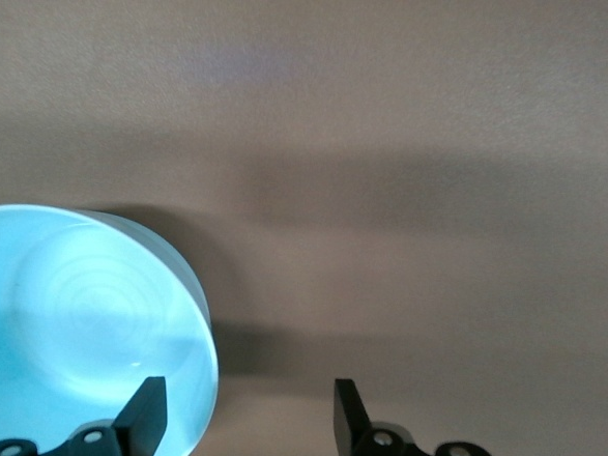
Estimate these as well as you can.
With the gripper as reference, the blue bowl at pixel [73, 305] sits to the left.
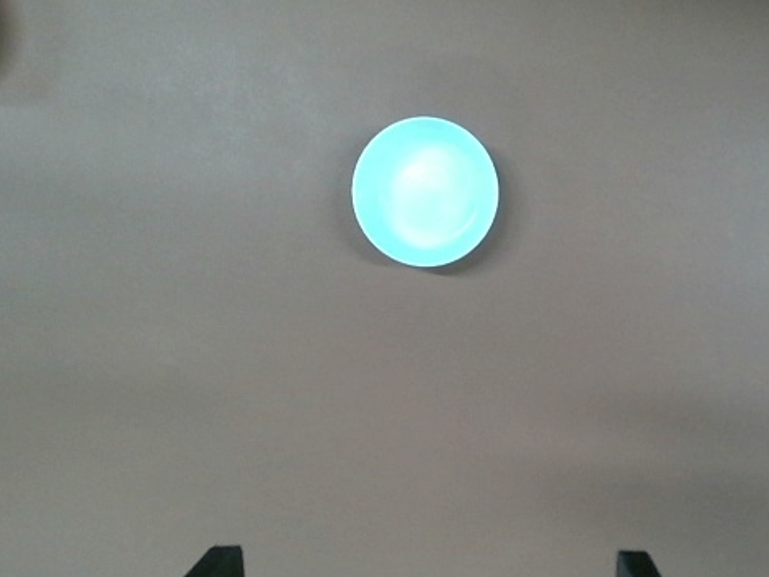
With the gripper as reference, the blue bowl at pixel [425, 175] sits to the left.
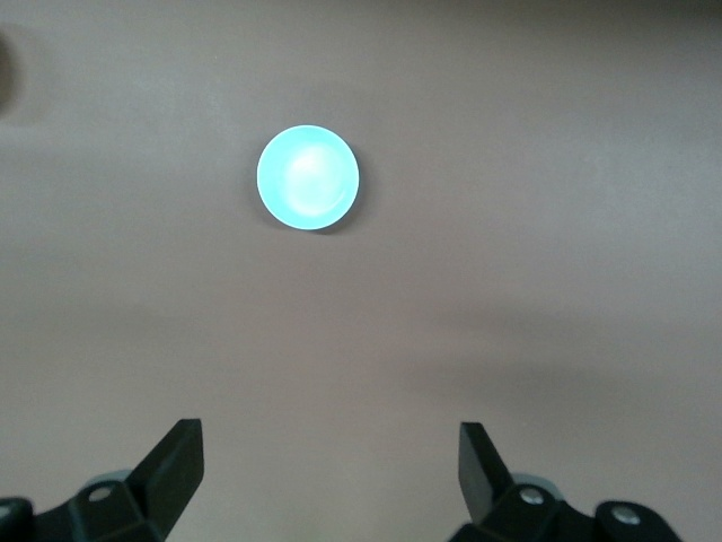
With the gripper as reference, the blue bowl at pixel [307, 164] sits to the left.
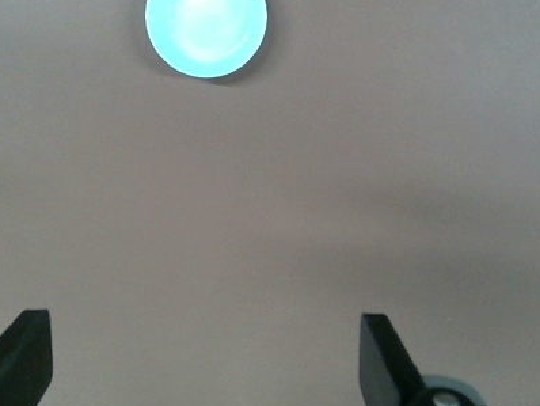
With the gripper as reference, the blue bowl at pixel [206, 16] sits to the left.
